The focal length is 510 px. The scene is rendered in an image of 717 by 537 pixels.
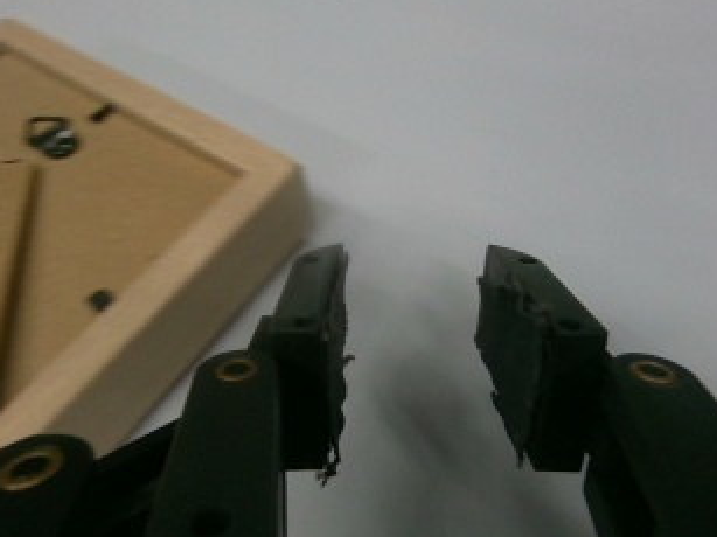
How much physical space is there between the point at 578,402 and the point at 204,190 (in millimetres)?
109

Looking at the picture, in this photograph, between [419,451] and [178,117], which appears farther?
[178,117]

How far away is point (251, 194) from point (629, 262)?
103mm

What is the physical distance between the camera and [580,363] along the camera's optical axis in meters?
0.070

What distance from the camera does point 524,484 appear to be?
0.111m

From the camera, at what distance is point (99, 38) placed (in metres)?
0.206

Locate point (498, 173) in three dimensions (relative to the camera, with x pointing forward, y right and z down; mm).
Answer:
(156, 43, -29)

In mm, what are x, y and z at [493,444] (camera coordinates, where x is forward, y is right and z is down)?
(116, 31, 40)

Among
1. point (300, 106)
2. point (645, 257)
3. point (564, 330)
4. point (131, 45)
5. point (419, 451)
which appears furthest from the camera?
point (131, 45)

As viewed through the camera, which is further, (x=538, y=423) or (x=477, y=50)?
(x=477, y=50)

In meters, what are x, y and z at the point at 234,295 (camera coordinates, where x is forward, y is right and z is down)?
(0.134, -0.033, 0.007)

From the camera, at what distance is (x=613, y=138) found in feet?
0.527

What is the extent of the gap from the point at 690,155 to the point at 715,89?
0.112ft

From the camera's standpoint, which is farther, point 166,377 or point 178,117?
point 178,117

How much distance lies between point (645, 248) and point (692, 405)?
0.089 m

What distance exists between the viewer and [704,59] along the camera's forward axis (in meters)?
0.178

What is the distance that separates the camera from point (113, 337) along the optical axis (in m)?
0.111

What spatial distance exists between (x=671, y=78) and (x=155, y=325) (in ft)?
0.602

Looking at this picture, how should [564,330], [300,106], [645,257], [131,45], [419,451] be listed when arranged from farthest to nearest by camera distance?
[131,45], [300,106], [645,257], [419,451], [564,330]

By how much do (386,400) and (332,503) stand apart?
2.6 centimetres

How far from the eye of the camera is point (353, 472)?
0.114 metres

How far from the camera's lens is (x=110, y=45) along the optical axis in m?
0.203

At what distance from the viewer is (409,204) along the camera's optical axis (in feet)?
0.499
